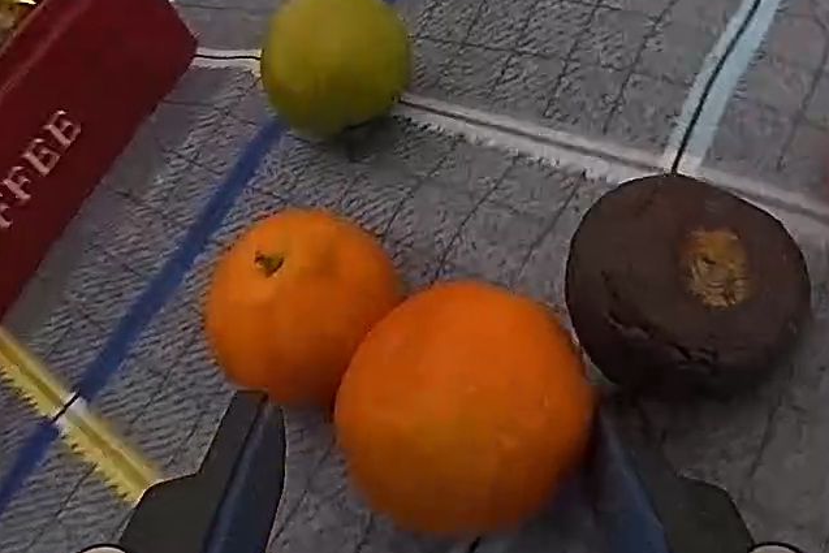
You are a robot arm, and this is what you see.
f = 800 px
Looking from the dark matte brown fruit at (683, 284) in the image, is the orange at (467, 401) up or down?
Down.

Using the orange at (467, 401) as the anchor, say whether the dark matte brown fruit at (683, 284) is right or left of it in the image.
Right.

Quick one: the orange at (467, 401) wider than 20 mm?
Yes.

